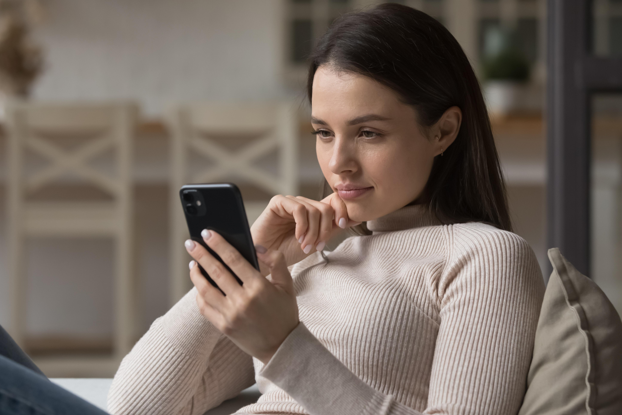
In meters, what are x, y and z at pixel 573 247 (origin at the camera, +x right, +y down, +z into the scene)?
(0.73, 0.11, 3.56)

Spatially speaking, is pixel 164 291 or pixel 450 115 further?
pixel 164 291

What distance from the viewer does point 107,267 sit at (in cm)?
666

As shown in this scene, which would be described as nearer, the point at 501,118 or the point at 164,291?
the point at 501,118

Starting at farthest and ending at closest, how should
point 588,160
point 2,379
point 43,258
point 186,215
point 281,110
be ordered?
point 43,258 > point 281,110 > point 588,160 > point 186,215 > point 2,379

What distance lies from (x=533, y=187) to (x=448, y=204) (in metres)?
5.12

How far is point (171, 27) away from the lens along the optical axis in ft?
22.6

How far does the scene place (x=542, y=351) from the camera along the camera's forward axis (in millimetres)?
1309

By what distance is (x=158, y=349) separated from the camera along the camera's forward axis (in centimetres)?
175

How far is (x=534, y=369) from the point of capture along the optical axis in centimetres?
132

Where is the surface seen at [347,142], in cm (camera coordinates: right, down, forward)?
(4, -8, 159)

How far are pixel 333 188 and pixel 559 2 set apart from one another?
6.72 ft

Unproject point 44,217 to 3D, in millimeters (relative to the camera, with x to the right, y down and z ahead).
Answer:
(-1010, 37, 4847)

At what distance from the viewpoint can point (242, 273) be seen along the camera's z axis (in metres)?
1.23

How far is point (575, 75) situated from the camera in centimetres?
356

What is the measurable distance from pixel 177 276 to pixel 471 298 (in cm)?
372

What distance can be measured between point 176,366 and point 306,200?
0.29m

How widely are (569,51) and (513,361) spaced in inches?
93.6

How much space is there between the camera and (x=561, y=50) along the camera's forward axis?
3566 mm

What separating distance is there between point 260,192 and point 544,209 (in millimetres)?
1485

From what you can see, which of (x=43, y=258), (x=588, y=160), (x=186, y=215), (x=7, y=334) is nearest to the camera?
(x=186, y=215)

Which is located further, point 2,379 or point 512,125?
point 512,125

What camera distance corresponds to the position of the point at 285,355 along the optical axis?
3.97ft
